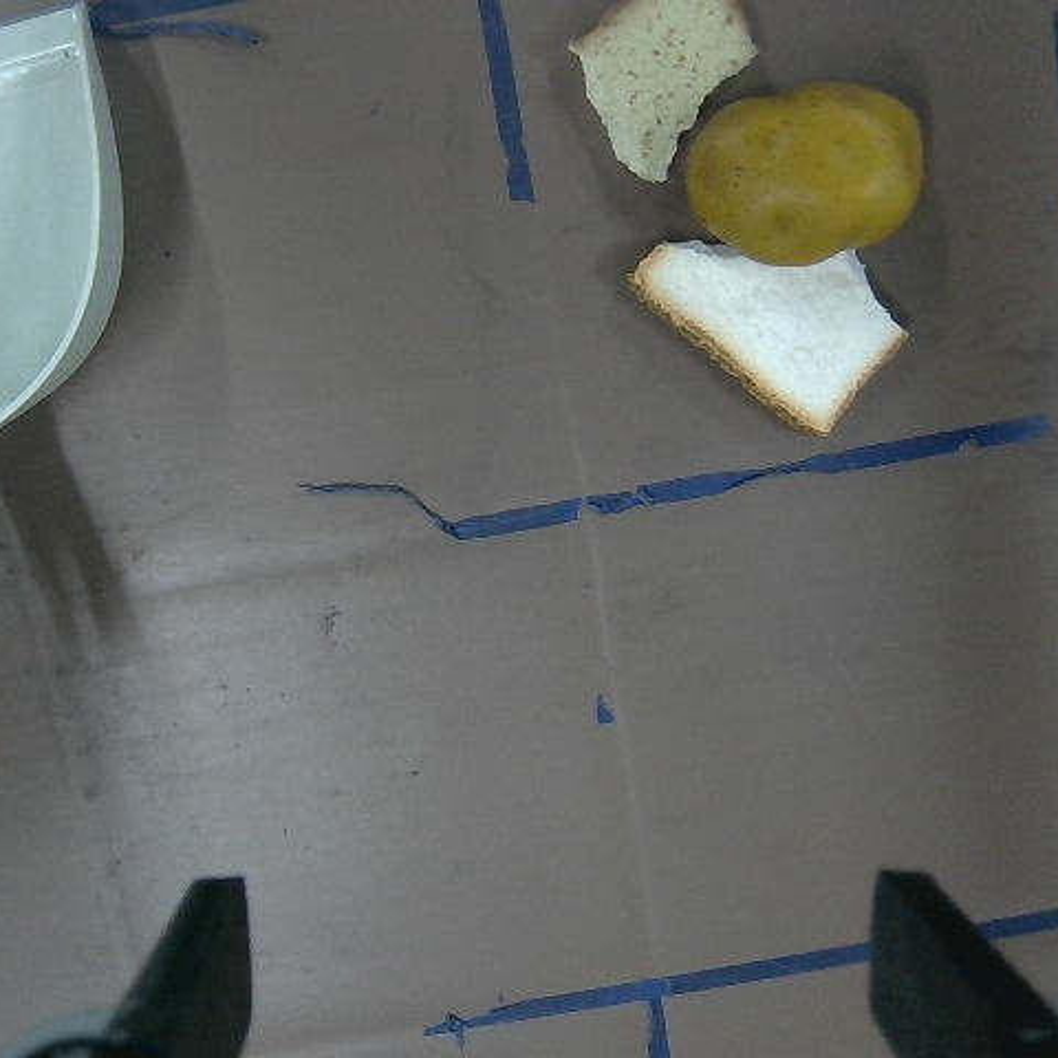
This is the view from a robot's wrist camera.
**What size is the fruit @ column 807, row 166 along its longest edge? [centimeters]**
9.1 centimeters.

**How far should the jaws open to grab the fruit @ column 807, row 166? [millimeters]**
64 millimeters, roughly.

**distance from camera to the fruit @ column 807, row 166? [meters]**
That's 0.382 meters.

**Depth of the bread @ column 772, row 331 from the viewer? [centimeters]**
Somewhere near 43.3 centimeters.

